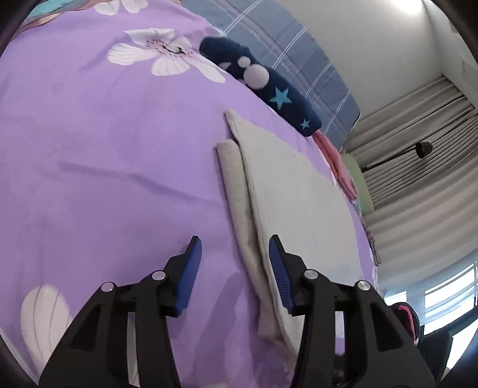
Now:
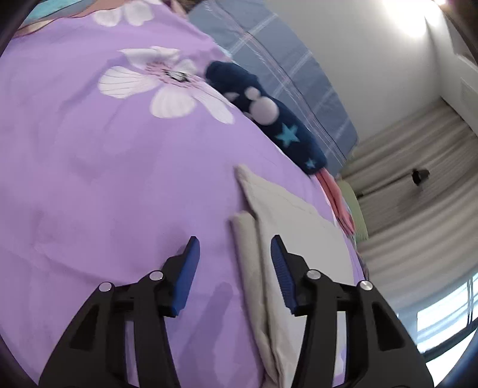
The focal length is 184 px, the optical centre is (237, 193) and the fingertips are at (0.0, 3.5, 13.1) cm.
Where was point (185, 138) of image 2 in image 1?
[180, 88]
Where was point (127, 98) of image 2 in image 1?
[130, 65]
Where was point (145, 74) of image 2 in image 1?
[146, 49]
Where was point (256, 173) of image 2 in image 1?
[244, 118]
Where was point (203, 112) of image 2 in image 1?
[197, 73]
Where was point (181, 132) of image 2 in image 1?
[177, 84]
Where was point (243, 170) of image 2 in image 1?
[231, 113]
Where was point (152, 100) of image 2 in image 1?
[152, 65]
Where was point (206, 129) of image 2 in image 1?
[199, 85]
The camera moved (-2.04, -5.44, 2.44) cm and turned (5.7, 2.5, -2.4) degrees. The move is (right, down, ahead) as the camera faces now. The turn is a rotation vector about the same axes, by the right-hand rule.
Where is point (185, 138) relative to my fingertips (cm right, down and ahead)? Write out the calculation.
Same point in image 1: (180, 88)
Lens distortion: too large to triangulate
Depth by eye ≈ 17.0 cm
Right of the camera ≈ -5.0 cm
Down from the camera ≈ -5.4 cm
From the fingertips = (right, down, depth) − fingertips = (-5.0, -5.4, 17.0) − (0.0, 3.5, 13.1) = (-5.0, -8.9, 3.9) cm
Between the fingers? no
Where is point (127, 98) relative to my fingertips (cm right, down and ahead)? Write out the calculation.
Same point in image 1: (130, 65)
Lens distortion: too large to triangulate
Depth by eye ≈ 14.5 cm
Right of the camera ≈ -11.3 cm
Down from the camera ≈ -9.8 cm
From the fingertips = (right, down, depth) − fingertips = (-11.3, -9.8, 14.5) − (0.0, 3.5, 13.1) = (-11.3, -13.3, 1.4) cm
Between the fingers? no
